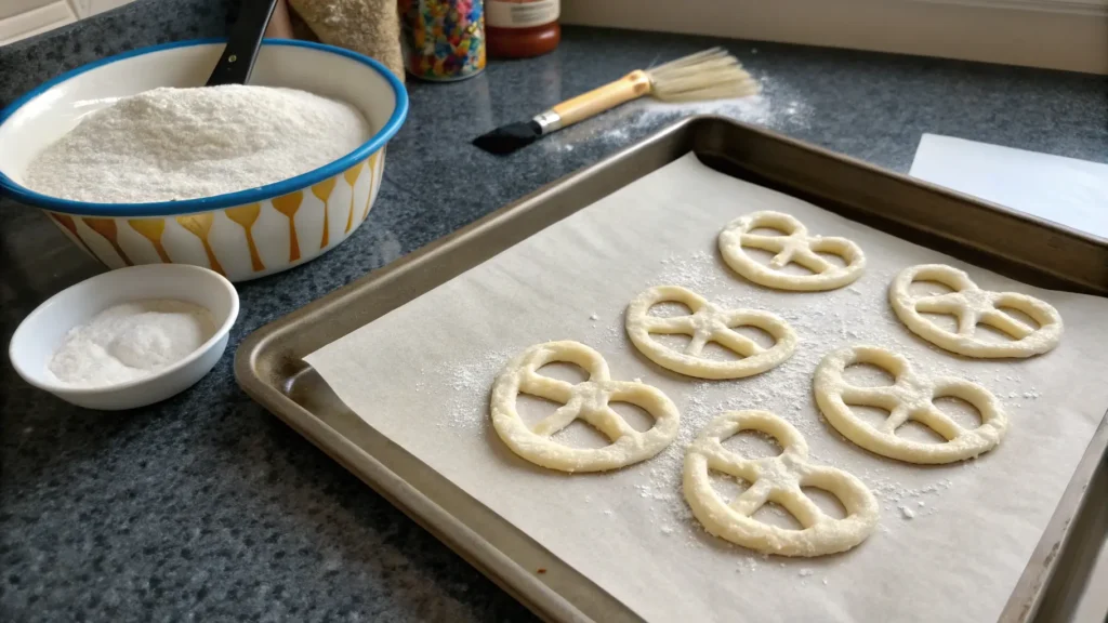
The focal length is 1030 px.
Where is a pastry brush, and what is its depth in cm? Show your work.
Position in the image: (629, 88)
Opposite edges: (473, 141), (741, 65)
Span in the image = √((741 - 473)² + (141 - 65)²) = 279 px
Actual span ≈ 19.7 cm
Distance = focal length × actual span / span in the image = 1030 × 19.7 / 279 = 72.7 cm
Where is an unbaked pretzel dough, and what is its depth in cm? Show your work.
Position in the image: (775, 489)
Opposite edges: (686, 453), (872, 531)
Span in the image = √((872 - 686)² + (531 - 453)²) = 202 px
Actual span ≈ 8.7 cm
Distance = focal length × actual span / span in the image = 1030 × 8.7 / 202 = 44.4 cm
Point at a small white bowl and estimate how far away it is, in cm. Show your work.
Position in the image: (119, 293)
Opposite edges: (12, 359), (236, 302)
Span in the image = √((236 - 12)² + (359 - 302)²) = 231 px
Actual span ≈ 10.5 cm
Distance = focal length × actual span / span in the image = 1030 × 10.5 / 231 = 46.8 cm
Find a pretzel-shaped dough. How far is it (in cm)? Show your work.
Position in the image: (906, 408)
Opposite edges: (815, 380), (1001, 437)
Span in the image = √((1001 - 815)² + (437 - 380)²) = 195 px
Actual span ≈ 9.1 cm
Distance = focal length × actual span / span in the image = 1030 × 9.1 / 195 = 48.1 cm
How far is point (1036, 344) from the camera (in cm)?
50.4
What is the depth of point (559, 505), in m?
0.442
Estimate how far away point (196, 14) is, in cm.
65.4
